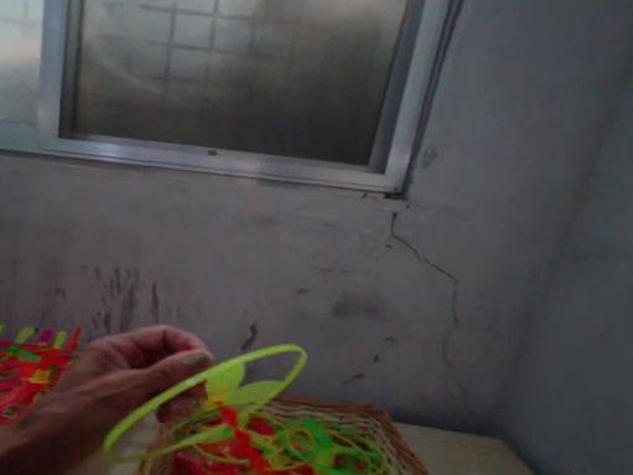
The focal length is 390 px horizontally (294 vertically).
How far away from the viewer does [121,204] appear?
640mm

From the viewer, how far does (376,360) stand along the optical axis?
2.370 ft

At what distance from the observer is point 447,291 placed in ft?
2.41

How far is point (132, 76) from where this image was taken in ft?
2.48

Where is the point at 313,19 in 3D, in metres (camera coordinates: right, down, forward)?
(-0.014, -0.522, 0.786)

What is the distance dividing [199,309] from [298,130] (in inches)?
19.76

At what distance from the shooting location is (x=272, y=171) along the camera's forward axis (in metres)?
0.70

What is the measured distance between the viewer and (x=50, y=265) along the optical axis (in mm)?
635

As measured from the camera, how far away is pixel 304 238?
0.69 metres

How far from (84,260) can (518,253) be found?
76.0 cm

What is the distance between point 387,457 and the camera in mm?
492

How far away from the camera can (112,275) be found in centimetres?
65.2

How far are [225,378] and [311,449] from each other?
368mm

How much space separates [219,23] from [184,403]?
0.86 m

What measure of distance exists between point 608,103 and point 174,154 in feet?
2.36

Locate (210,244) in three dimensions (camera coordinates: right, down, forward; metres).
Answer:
(-0.188, 0.019, 0.665)

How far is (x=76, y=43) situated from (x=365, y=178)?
619 mm

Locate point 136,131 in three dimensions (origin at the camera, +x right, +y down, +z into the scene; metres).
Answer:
(-0.363, -0.281, 0.771)
